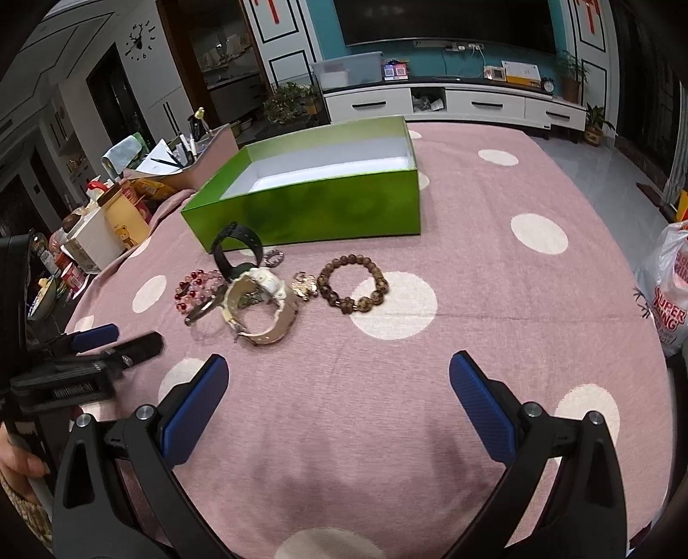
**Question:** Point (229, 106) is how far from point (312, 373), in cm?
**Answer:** about 358.1 cm

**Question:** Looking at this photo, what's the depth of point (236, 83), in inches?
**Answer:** about 102.6 in

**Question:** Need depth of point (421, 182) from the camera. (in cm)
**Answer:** about 33.0 cm

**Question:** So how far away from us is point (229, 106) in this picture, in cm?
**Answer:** about 261.1 cm

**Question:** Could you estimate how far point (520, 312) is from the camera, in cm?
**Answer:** about 17.5 cm

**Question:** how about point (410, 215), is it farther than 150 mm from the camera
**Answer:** yes

